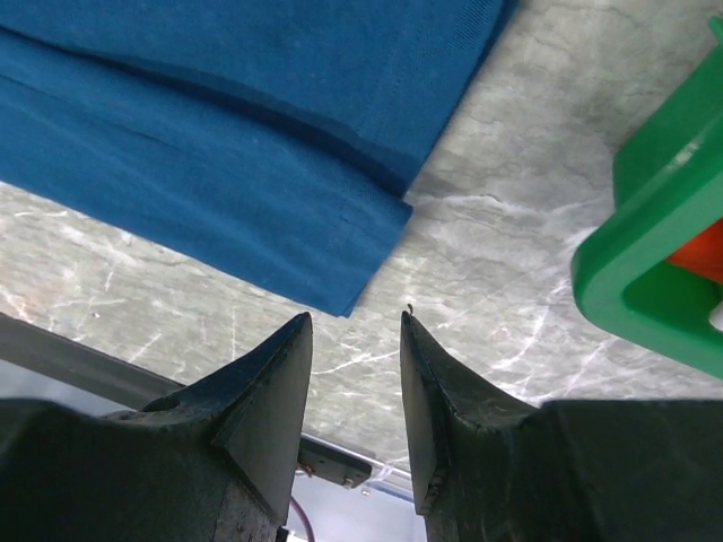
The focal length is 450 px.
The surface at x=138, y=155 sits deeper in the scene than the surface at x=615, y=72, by three inches.
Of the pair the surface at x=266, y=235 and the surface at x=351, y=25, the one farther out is the surface at x=266, y=235.
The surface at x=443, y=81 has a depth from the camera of five inches.
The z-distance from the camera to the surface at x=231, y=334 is twelve inches.
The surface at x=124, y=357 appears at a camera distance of sixteen inches.
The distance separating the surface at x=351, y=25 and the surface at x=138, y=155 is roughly five inches.
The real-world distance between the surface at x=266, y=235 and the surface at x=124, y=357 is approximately ten inches.
